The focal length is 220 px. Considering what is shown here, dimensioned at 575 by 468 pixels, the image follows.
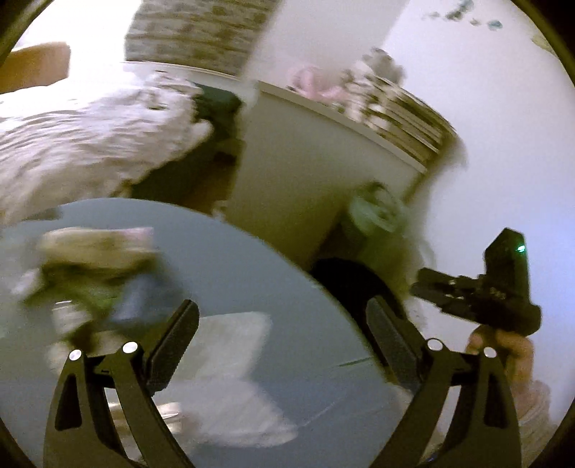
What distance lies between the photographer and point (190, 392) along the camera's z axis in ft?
0.465

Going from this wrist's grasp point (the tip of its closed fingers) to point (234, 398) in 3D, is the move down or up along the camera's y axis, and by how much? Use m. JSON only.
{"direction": "down", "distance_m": 0.102}

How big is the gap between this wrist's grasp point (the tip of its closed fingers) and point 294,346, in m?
0.116

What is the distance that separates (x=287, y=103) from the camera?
502 mm

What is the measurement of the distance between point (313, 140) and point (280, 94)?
0.160m

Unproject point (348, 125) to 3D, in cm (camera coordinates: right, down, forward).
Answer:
(18.2, -31.7, 53.7)

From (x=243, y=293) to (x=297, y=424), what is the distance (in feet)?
0.504

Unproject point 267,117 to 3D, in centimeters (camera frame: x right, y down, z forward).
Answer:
(-4.0, -32.9, 52.7)

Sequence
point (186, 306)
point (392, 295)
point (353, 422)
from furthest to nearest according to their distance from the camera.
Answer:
point (392, 295)
point (353, 422)
point (186, 306)

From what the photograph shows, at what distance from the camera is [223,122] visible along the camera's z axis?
129.0cm

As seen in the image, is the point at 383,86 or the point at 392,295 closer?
the point at 392,295

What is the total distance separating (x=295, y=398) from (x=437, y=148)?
2.499 ft

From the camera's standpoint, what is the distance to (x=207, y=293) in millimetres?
223

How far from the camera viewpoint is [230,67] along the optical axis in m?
1.267

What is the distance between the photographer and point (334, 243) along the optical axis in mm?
670

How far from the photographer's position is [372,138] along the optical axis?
556 millimetres

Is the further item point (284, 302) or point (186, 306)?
point (284, 302)

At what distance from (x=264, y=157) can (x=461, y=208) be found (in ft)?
1.971

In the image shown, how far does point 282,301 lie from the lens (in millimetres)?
256

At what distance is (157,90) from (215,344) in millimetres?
1463

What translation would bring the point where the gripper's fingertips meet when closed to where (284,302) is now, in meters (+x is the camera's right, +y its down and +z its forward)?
(0.003, 0.038, 0.125)

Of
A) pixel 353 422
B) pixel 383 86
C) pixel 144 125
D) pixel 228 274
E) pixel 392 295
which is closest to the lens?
pixel 353 422

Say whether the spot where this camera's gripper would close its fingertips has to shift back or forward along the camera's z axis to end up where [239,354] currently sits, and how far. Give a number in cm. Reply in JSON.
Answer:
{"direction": "forward", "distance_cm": 5.7}

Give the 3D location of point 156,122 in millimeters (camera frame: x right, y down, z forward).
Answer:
(-506, -472, 694)

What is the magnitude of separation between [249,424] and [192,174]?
43.65 inches

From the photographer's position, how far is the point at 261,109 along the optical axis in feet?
1.685
